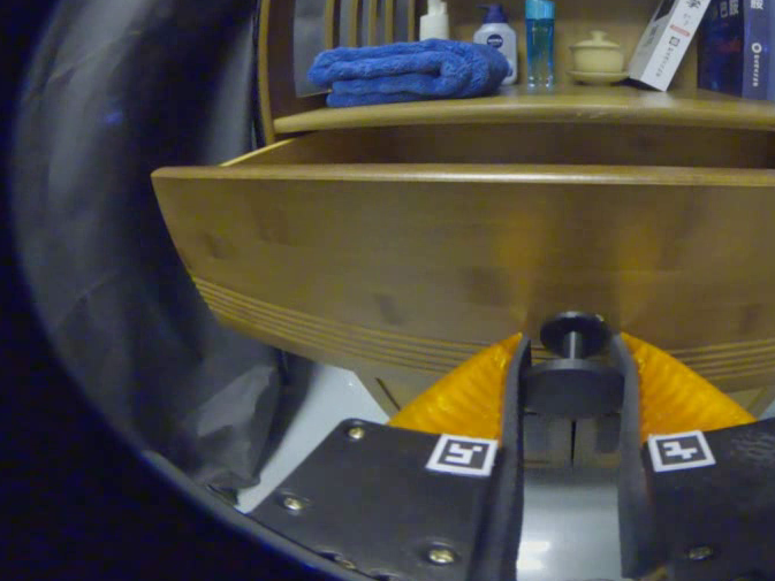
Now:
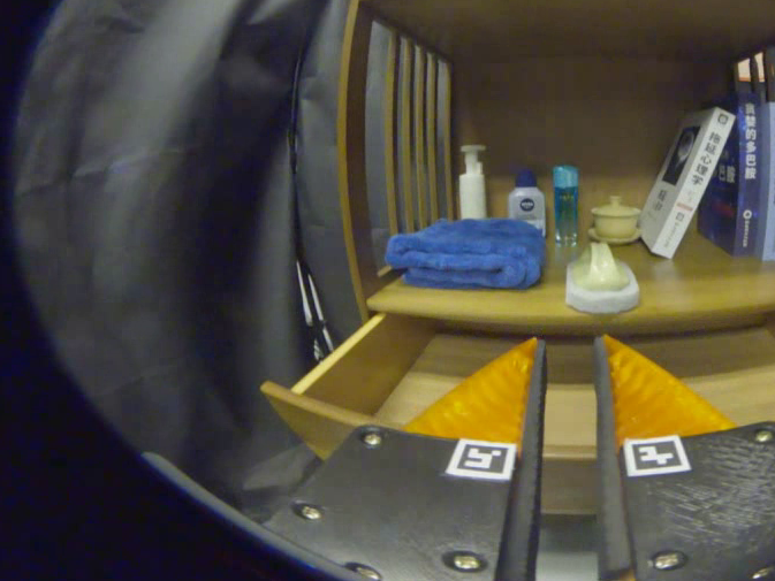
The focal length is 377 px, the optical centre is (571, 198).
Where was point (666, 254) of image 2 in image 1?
[658, 85]
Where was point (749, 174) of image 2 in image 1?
[755, 4]
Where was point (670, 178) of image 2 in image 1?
[663, 12]
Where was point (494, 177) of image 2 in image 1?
[462, 23]
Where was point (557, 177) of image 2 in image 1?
[531, 9]
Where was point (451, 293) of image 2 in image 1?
[378, 110]
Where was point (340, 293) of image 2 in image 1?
hidden
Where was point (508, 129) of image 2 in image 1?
out of view
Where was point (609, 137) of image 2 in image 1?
out of view
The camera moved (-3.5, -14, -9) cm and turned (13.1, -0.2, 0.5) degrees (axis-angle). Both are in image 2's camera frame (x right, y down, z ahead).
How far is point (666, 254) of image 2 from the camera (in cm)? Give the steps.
Match in image 1: (658, 85)
Lens distortion: too large to triangulate
Estimated depth: about 52.2 cm
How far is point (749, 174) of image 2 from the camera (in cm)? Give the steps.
Match in image 1: (755, 4)
Lens distortion: too large to triangulate
Estimated depth: about 49.3 cm
